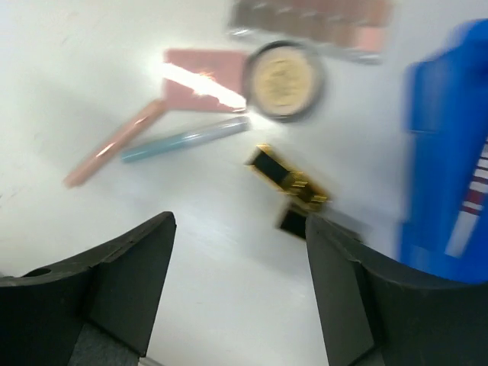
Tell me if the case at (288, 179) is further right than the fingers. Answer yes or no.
Yes.
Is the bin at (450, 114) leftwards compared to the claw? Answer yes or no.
No.
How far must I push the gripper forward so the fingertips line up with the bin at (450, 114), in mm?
I'd say 66 millimetres.
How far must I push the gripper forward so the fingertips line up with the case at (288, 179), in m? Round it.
Estimated 0.08 metres.
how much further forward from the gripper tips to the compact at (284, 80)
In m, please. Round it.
0.13 metres.
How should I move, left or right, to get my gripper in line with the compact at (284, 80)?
Right.
